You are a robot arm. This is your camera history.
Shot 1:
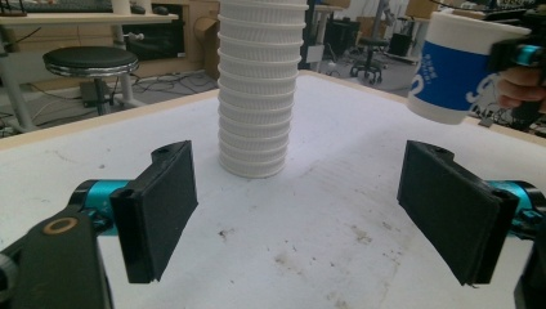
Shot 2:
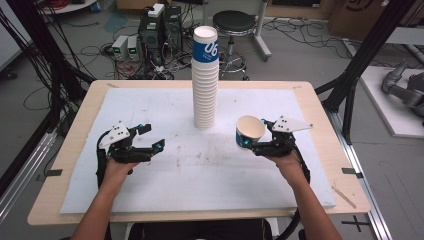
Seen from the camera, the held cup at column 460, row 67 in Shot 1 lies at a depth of 25.3 centimeters.
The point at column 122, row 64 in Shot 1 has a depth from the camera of 106.9 centimeters.
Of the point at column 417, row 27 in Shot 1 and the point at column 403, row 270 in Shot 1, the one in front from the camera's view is the point at column 403, row 270 in Shot 1.
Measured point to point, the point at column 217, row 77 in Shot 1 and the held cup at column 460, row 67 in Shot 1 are 255.7 centimeters apart.
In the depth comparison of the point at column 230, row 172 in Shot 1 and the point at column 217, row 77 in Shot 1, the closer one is the point at column 230, row 172 in Shot 1.
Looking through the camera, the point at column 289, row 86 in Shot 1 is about 26.4 centimeters away.
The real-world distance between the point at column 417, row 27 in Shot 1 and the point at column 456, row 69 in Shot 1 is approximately 517.1 centimeters.
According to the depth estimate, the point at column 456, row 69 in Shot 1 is 25.5 centimeters from the camera.
